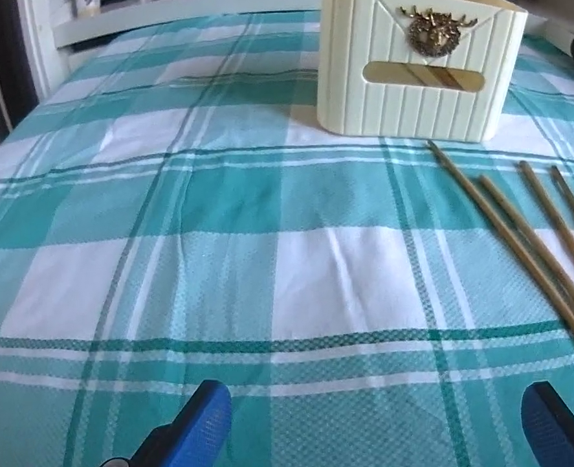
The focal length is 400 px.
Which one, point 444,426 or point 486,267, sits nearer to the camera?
point 444,426

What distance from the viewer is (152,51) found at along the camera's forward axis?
1.836ft

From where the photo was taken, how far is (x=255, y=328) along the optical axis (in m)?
0.19

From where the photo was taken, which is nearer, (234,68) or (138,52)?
(234,68)

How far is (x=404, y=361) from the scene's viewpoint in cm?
16.9

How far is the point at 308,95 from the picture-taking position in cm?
38.5

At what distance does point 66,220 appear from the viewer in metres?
0.27

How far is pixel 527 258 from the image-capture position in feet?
0.69

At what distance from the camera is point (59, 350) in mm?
186

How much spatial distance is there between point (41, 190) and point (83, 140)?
0.08m

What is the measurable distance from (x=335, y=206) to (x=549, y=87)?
0.41m

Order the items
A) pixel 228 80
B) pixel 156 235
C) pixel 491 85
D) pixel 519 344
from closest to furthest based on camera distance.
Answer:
pixel 519 344 → pixel 156 235 → pixel 491 85 → pixel 228 80

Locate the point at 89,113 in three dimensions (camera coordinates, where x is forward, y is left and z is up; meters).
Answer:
(0.406, 0.231, 0.139)

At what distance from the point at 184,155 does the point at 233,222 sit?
3.86 inches

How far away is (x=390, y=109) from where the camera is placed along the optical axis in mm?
302

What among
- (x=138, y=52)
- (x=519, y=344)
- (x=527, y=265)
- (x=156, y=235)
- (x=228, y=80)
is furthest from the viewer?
(x=138, y=52)

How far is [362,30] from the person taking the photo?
0.26m

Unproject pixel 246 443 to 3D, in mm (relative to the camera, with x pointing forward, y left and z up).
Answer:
(148, 20, -84)

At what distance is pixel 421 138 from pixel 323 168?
9.6 centimetres

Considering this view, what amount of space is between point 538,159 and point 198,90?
0.35 metres

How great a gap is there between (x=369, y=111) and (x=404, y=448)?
24.9 cm

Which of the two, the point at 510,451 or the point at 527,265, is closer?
the point at 510,451

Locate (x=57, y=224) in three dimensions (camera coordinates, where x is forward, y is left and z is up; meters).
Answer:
(0.265, 0.173, 0.011)
